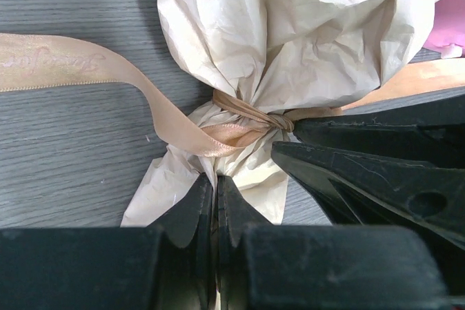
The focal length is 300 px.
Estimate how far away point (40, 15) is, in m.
0.133
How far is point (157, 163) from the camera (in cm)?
16.3
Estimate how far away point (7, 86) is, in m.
0.133
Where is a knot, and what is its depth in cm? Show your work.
Pixel: (230, 103)
Opposite edges: (212, 96), (293, 127)
Span in the image = sqrt((293 - 212)^2 + (127 - 96)^2) = 87 px
Physical span: about 4.2 cm
Distance from the camera = focal length * physical span / span in the image = 300 * 4.2 / 87 = 14.5 cm
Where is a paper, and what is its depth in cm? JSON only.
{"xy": [292, 42], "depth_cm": 13.4}
